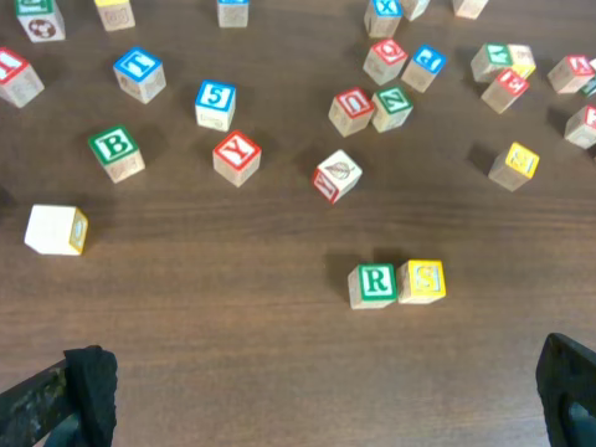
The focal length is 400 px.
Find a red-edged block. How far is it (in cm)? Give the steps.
Position in the image: (237, 153)
Endpoints: (221, 173), (253, 142)
Apparent size = √((253 − 221)² + (173 − 142)²) = 45 px
Real size ≈ 3.9 cm
Distance = focal length × real size / apparent size = 400 × 3.9 / 45 = 34.7 cm
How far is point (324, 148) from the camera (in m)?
0.399
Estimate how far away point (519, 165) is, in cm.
39.6
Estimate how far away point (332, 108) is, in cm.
39.7
